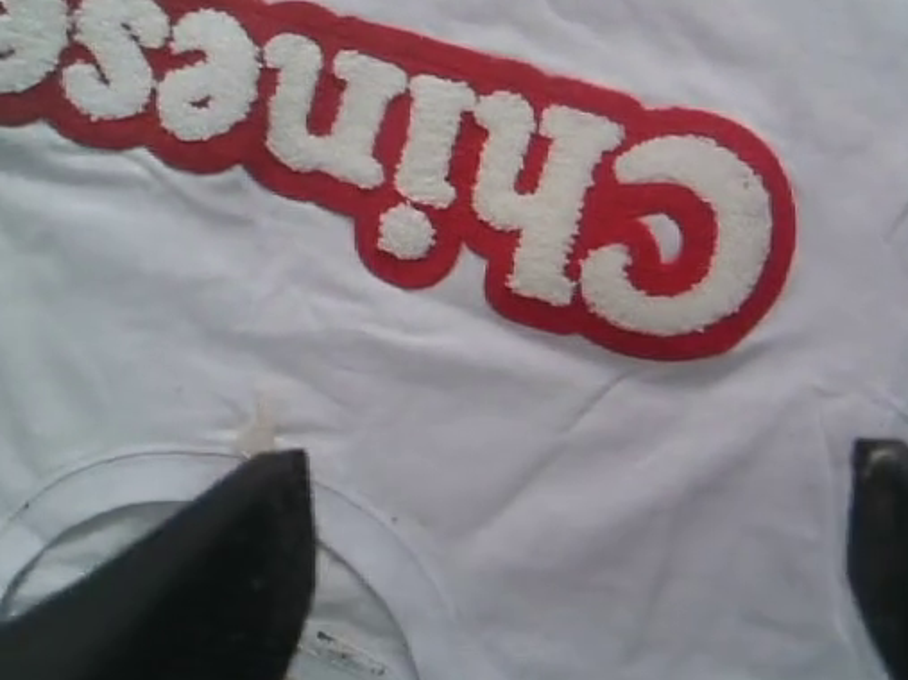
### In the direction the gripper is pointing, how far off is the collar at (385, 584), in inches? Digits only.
6.4

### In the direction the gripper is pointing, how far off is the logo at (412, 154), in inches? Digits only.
7.9

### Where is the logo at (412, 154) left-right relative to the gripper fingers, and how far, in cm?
left 5.6

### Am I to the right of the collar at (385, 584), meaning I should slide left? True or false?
True.

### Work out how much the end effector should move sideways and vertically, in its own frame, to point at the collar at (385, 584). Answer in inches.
left 2.7; down 5.8

